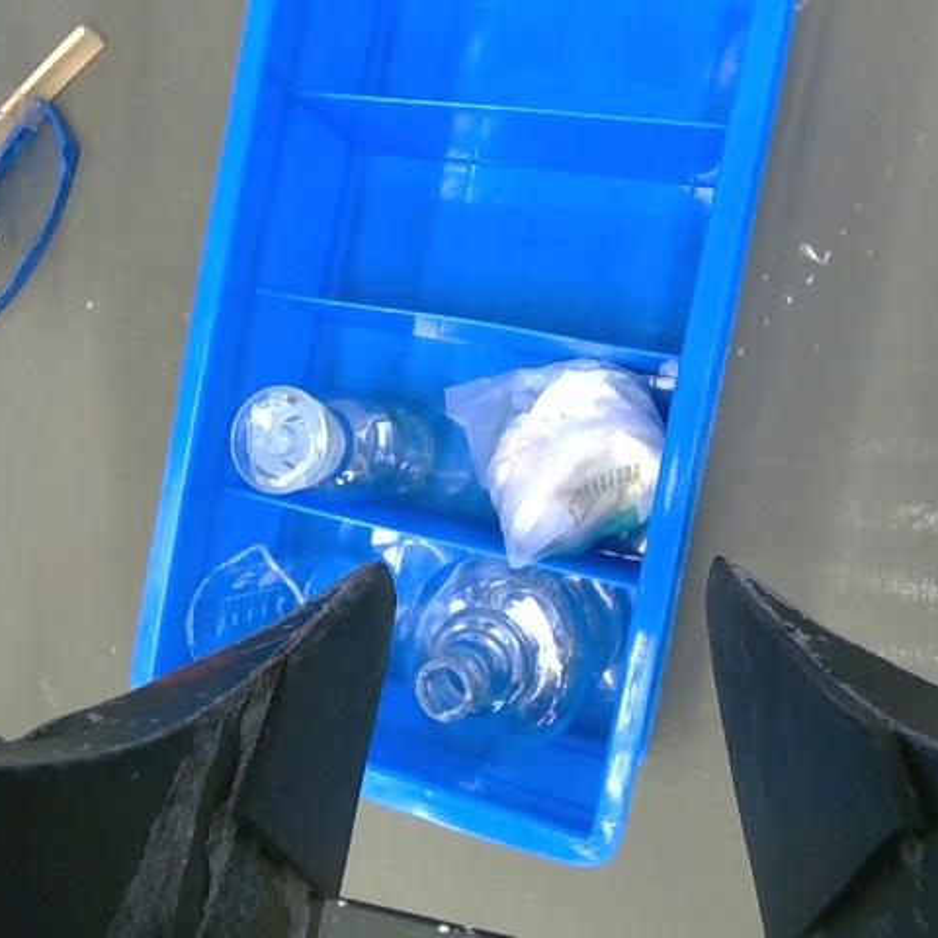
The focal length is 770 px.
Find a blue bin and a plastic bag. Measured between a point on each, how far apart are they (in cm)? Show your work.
Blue bin: pixel (471, 186), depth: about 35.3 cm
Plastic bag: pixel (565, 438), depth: about 29.5 cm
Gap across the image: about 12.7 cm
Depth gap = 35.3 - 29.5 = 5.8 cm
Total distance = sqrt(gap across the image^2 + depth gap^2) = sqrt(12.7^2 + 5.8^2) = 14.0 cm
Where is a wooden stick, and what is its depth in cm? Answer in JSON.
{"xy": [63, 67], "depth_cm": 41.1}
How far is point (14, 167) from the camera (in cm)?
42.8
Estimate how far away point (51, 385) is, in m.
0.419
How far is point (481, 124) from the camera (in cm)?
30.6
